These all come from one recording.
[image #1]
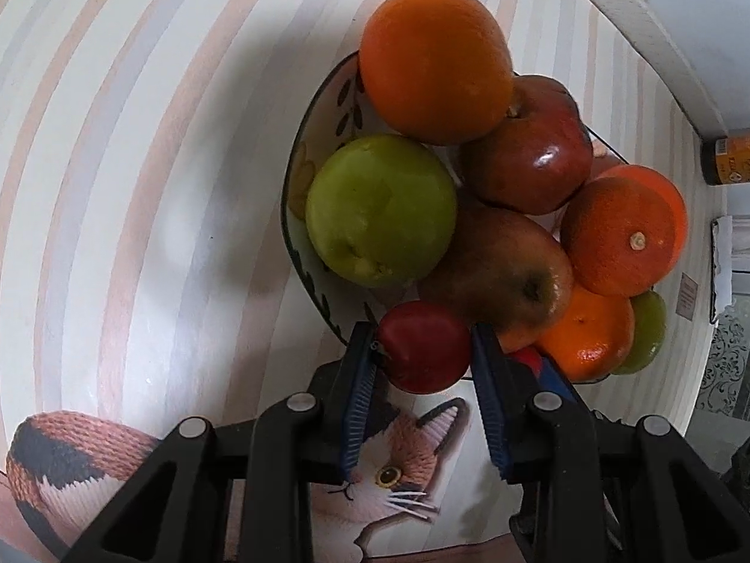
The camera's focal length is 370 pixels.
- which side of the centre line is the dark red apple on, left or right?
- right
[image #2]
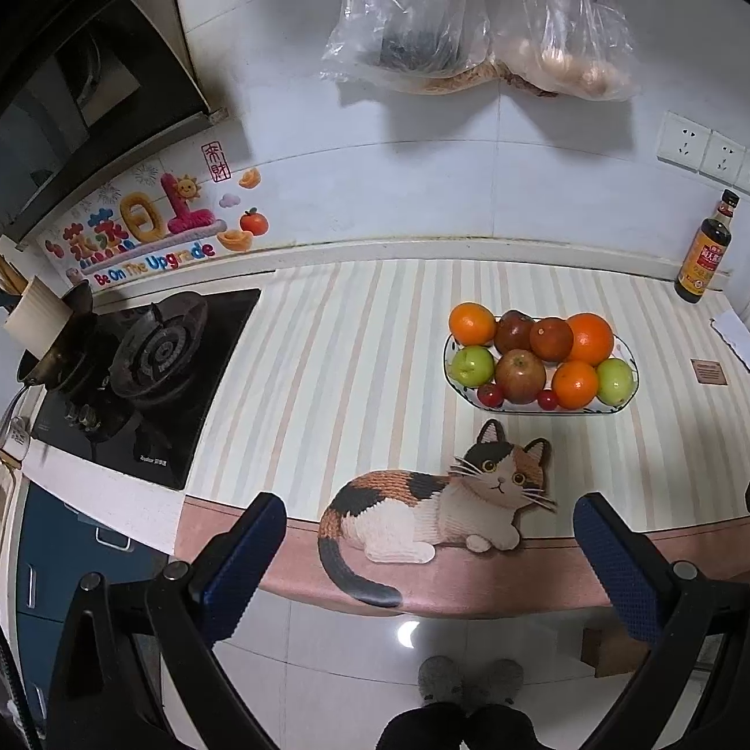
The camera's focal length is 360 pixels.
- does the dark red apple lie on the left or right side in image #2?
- right
